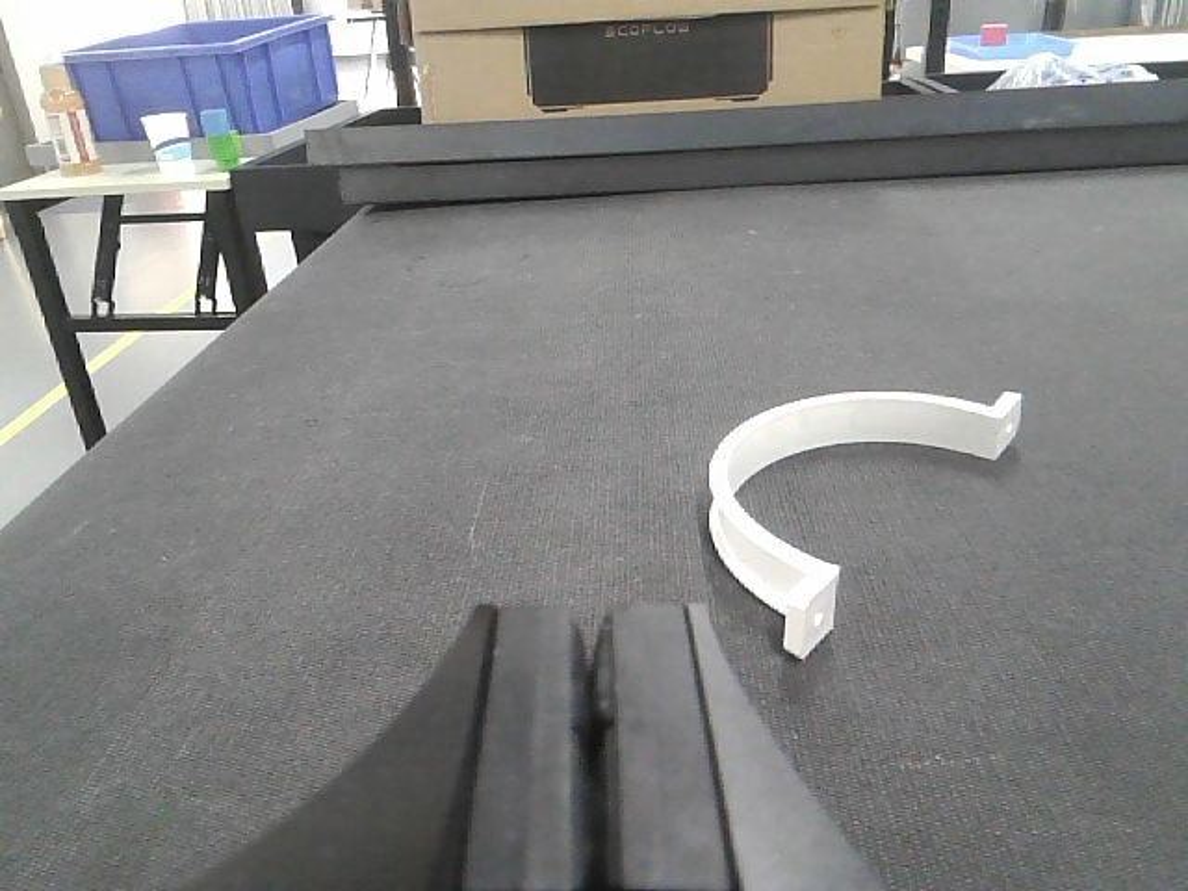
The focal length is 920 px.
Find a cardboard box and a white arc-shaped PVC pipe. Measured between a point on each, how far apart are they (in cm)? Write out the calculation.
Cardboard box: pixel (509, 60), depth ≈ 93.9 cm
White arc-shaped PVC pipe: pixel (786, 576), depth ≈ 32.3 cm
Difference across the image ≈ 43.6 cm
Depth difference = 93.9 - 32.3 = 61.6 cm
Total distance = √(difference across the image² + depth difference²) = √(43.6² + 61.6²) = 75.5 cm
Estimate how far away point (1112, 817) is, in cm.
24.9
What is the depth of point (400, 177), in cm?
97.0
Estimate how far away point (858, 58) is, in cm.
91.9
